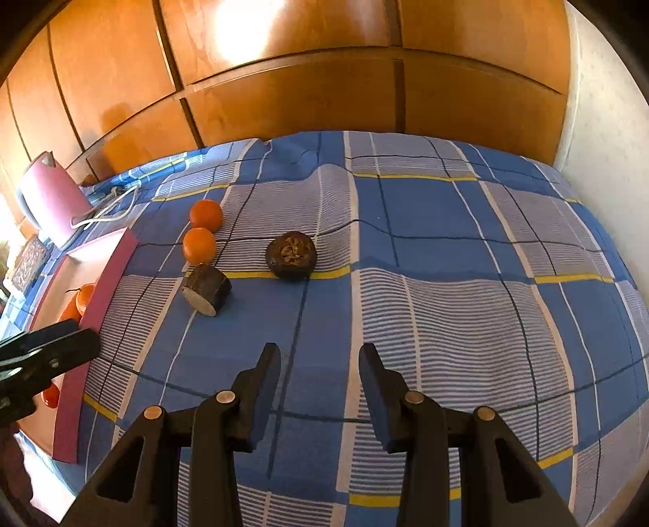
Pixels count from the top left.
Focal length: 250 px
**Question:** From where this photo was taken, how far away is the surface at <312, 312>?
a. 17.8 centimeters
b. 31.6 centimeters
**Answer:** a

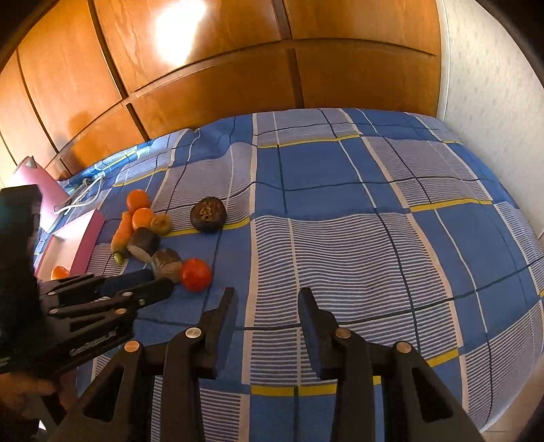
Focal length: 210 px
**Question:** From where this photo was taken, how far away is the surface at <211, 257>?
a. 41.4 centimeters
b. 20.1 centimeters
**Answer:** b

